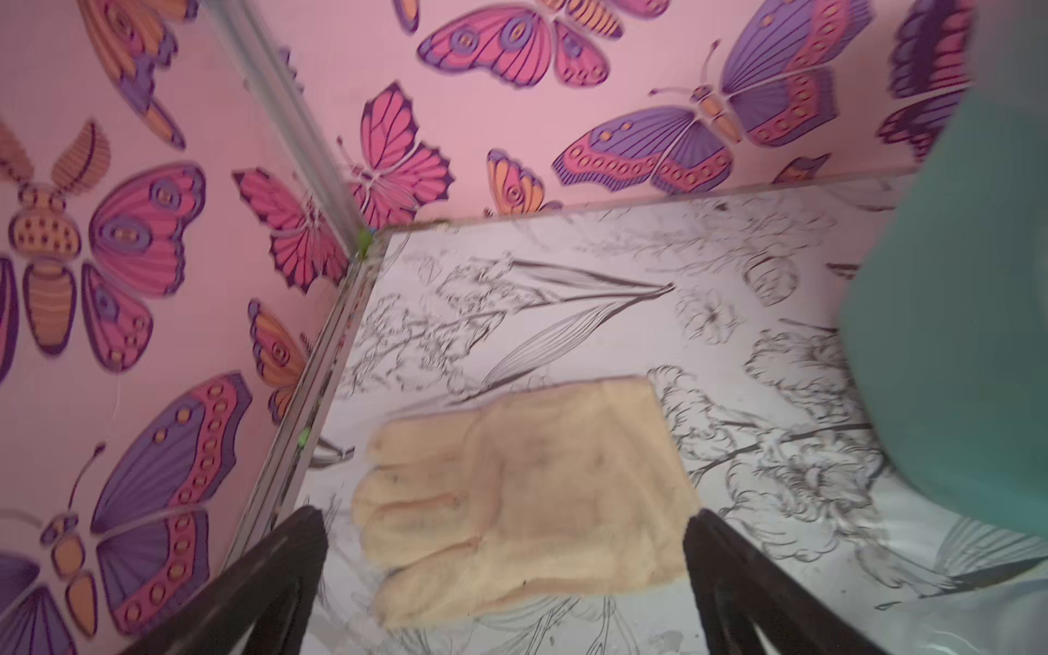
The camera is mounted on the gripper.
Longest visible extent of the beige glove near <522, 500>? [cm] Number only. 24.0
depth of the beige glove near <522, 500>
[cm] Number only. 26.4
